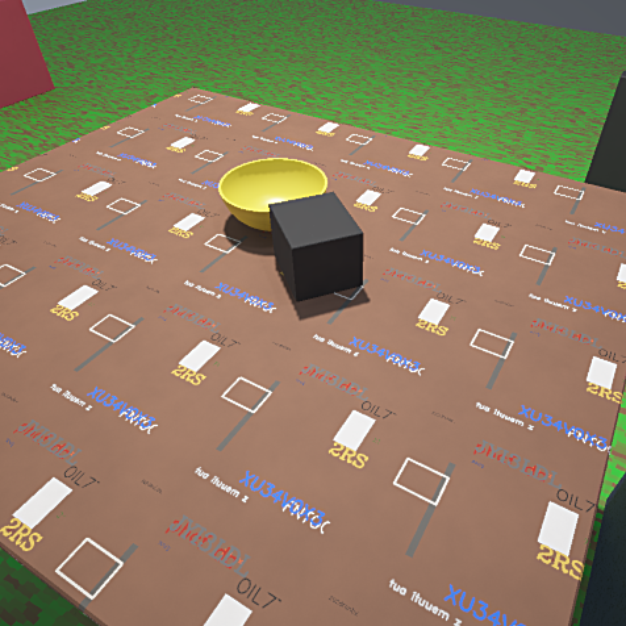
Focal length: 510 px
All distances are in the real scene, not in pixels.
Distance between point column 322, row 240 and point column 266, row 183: 23 cm
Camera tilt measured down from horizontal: 43°
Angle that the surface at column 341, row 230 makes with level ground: 2°
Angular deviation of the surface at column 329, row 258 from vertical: 0°
